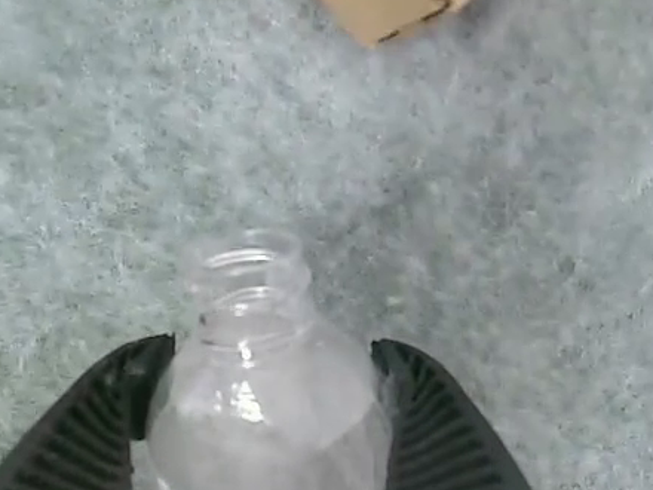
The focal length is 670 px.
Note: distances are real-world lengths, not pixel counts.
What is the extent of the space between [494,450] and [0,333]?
0.147 metres

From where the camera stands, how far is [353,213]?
0.700 feet

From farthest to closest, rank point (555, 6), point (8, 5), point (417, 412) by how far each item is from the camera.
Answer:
point (555, 6), point (8, 5), point (417, 412)

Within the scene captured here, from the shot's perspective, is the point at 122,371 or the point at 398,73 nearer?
the point at 122,371

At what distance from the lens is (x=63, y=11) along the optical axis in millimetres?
185

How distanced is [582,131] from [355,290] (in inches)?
3.87

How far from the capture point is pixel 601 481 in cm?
24.1

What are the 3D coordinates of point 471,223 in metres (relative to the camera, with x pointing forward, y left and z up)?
(0.225, -0.048, 0.007)

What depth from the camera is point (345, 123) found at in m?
0.211

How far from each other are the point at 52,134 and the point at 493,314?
0.150 meters

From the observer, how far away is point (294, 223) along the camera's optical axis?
208 millimetres

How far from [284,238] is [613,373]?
0.129 m

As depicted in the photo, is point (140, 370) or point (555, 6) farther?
point (555, 6)

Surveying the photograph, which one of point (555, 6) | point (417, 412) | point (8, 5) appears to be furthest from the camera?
point (555, 6)

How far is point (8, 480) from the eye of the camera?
0.089m

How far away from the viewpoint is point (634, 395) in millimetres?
243

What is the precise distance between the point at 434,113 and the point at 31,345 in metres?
0.142

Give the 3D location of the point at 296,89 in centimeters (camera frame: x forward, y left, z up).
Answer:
(20.6, 0.9, 4.8)

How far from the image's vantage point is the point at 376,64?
0.212m

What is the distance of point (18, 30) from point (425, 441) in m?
0.155

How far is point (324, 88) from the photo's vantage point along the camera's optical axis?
0.683 ft

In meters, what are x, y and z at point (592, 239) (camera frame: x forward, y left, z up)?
(0.239, -0.093, 0.002)

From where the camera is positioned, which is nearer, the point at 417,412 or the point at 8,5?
the point at 417,412
